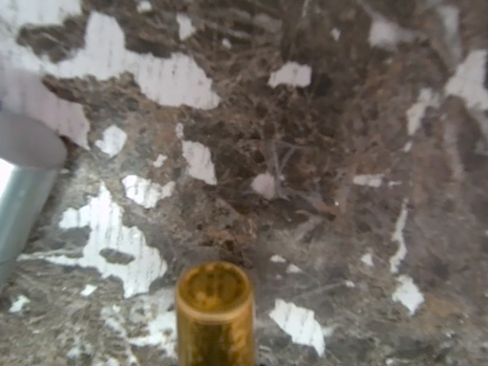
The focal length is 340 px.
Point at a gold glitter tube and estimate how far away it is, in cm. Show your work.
Pixel: (213, 291)
Opposite edges: (178, 362), (253, 360)
Size in pixels = sqrt((253 - 178)**2 + (362 - 360)**2) = 75 px
True size ~ 1.7 cm
Distance = focal length * true size / size in pixels = 340 * 1.7 / 75 = 7.7 cm
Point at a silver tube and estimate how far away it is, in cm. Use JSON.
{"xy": [10, 163], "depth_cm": 8.0}
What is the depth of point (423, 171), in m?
0.099
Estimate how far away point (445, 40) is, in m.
0.087
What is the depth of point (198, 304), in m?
0.075
